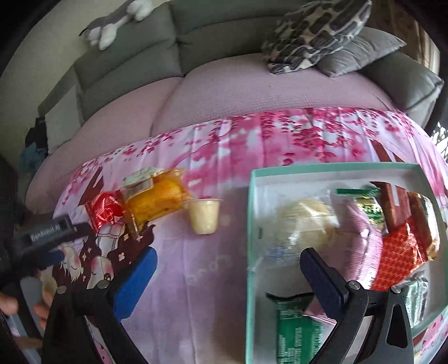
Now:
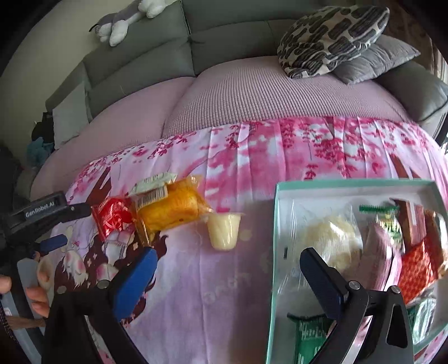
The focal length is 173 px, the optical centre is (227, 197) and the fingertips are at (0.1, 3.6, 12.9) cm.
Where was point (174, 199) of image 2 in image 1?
[159, 190]
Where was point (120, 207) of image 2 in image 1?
[111, 201]
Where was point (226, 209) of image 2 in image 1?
[207, 197]
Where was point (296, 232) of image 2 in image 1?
[271, 214]
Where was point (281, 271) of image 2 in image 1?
[256, 251]
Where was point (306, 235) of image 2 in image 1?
[278, 215]
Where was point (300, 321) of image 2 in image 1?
[278, 301]
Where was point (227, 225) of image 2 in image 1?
[207, 212]
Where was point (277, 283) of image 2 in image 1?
[252, 263]
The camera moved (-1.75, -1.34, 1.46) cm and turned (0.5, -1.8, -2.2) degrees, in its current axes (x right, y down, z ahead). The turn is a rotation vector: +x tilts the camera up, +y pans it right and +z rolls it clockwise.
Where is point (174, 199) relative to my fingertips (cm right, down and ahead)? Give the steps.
Match in image 1: (159, 190)
Lens distortion: too large to triangulate
Estimated depth ≈ 19.2 cm
Right of the camera = (x - centre x) × depth / focal length = (174 - 227) × 19.2 / 173 = -5.9 cm
Down from the camera = (y - centre y) × depth / focal length = (199 - 197) × 19.2 / 173 = 0.2 cm
Offset = (right, down, depth) - fingertips = (-5.9, 0.2, 19.2) - (0.1, 3.6, 12.9) = (-6.0, -3.4, 6.3) cm
Between the fingers? no
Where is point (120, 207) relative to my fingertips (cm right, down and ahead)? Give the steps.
Match in image 1: (111, 201)
Lens distortion: too large to triangulate
Estimated depth ≈ 21.5 cm
Right of the camera ≈ -15.4 cm
Down from the camera ≈ 1.5 cm
Offset = (right, down, depth) - fingertips = (-15.4, 1.5, 21.5) - (0.1, 3.6, 12.9) = (-15.5, -2.1, 8.6) cm
Between the fingers? no
